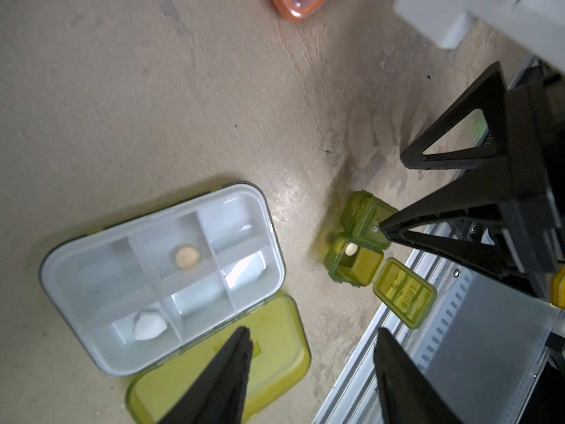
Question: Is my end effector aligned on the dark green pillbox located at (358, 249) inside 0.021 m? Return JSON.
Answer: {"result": false}

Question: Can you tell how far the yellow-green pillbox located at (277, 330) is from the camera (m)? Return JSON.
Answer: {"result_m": 0.159}

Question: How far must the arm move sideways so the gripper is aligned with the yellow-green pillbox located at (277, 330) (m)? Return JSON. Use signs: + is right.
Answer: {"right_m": -0.026}

